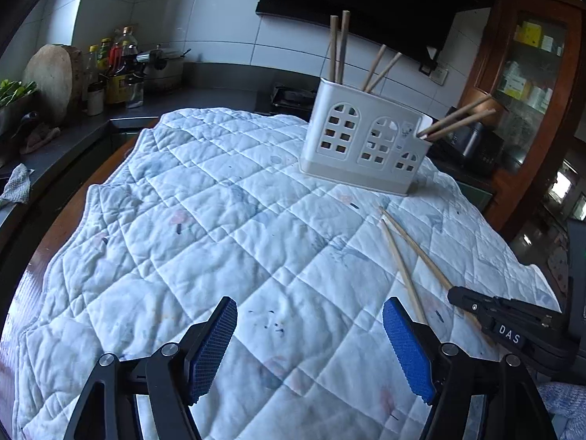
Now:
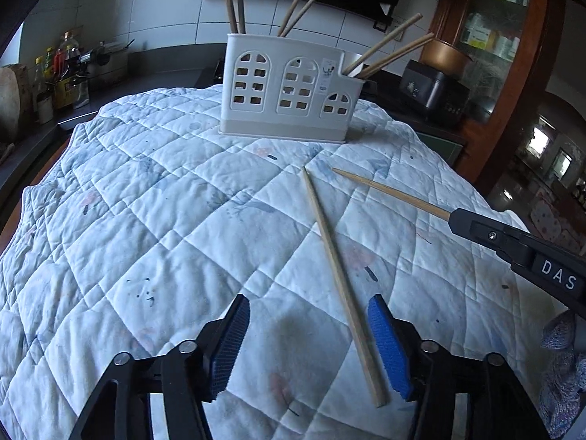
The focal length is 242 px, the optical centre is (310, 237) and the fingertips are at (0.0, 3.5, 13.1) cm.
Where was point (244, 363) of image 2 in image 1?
[362, 381]
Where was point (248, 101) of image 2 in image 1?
[334, 148]
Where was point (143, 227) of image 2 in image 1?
[253, 259]
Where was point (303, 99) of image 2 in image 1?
[381, 154]
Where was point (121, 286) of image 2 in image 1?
[243, 316]
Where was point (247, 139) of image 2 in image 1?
[328, 183]
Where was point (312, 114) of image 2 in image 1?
[386, 168]
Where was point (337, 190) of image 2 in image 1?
[409, 244]
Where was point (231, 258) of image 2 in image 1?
[344, 298]
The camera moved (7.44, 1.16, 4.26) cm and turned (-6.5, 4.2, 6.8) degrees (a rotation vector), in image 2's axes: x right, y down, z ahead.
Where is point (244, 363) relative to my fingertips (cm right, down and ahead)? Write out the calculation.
Same point in image 1: (362, 381)
Lens distortion: too large to triangulate
Estimated depth ≈ 11.9 cm
Right of the camera ≈ -3.7 cm
Down from the camera ≈ 7.0 cm
Offset = (right, down, depth) - fingertips = (-3.7, 7.0, 11.9) - (0.0, 3.5, 13.1) = (-3.7, 3.5, -1.2) cm
Between the fingers? no
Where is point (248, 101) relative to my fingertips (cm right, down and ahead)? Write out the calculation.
Same point in image 1: (334, 148)
Lens distortion: too large to triangulate
Estimated depth ≈ 27.0 cm
Right of the camera ≈ -8.1 cm
Down from the camera ≈ -17.7 cm
Offset = (right, down, depth) - fingertips = (-8.1, -17.7, 27.0) - (0.0, 3.5, 13.1) = (-8.1, -21.2, 13.9) cm
Between the fingers? no
